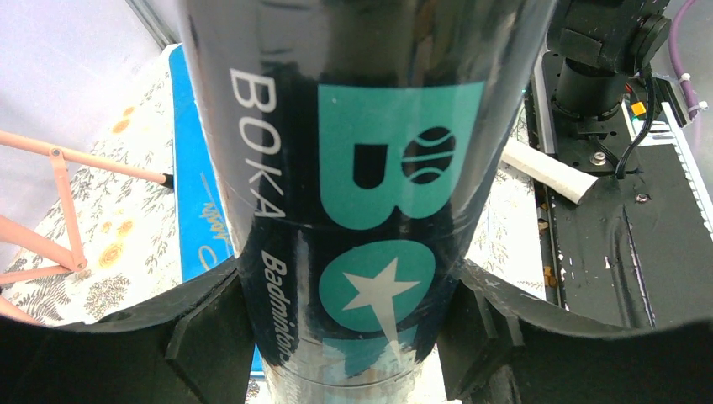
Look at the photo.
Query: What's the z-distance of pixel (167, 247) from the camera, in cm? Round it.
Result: 46 cm
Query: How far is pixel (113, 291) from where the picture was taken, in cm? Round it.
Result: 44 cm
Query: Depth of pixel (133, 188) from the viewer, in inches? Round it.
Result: 21 in
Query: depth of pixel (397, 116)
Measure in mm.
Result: 53 mm
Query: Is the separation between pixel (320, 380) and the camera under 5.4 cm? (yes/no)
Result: No
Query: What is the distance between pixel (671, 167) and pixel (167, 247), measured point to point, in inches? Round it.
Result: 22 in
